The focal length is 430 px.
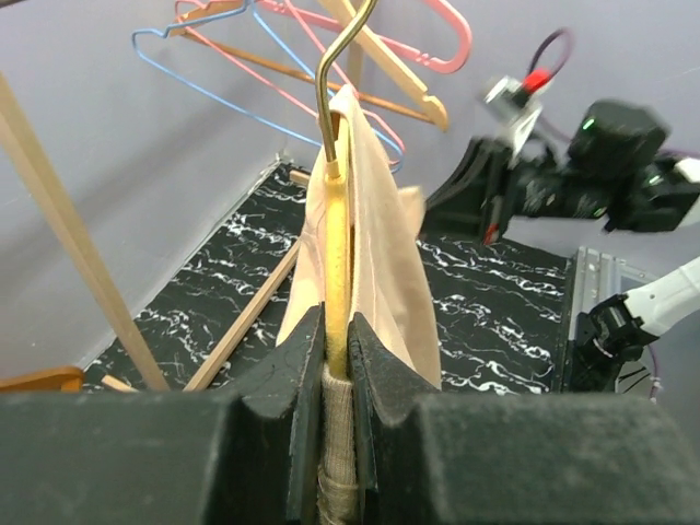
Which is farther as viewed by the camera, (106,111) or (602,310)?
(602,310)

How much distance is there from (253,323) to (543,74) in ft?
1.881

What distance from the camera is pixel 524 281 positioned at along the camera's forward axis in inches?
34.38

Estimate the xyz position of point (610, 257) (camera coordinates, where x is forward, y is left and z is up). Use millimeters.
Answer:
(929, -588, 17)

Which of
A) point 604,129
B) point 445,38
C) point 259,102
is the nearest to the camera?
point 604,129

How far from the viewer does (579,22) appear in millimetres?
663

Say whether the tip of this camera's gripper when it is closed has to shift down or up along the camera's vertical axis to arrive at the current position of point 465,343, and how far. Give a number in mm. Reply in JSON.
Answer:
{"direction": "down", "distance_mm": 121}

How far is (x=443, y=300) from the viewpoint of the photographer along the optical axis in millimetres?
827

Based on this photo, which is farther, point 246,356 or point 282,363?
point 246,356

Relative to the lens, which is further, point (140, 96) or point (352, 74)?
point (352, 74)

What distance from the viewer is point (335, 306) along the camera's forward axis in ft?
0.421

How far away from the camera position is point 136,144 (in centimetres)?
66.7

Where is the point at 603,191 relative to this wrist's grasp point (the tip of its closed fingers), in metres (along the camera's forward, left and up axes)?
(0.270, -0.259, 0.091)

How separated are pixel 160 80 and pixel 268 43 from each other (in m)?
0.325

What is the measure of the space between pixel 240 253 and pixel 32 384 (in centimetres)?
44.1

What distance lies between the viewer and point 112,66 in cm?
58.6

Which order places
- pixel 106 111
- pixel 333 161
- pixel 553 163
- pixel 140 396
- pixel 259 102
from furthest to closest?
pixel 259 102
pixel 106 111
pixel 553 163
pixel 333 161
pixel 140 396

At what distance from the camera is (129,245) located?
71.8 centimetres

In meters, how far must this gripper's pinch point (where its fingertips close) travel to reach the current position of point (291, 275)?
0.701

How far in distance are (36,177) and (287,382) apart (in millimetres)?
296

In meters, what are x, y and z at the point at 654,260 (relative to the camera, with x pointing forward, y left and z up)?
(0.893, -0.659, 0.010)

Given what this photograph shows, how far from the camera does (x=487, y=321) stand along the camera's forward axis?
31.56 inches

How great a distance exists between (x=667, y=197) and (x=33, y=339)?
2.620 feet

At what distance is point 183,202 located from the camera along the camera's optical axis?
81.6cm

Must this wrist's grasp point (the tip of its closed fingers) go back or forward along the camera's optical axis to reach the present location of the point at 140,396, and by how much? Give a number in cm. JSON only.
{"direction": "back", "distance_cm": 11.5}

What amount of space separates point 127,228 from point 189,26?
0.326 meters

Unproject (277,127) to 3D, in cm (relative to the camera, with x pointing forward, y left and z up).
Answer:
(100.5, 15.2, 32.4)
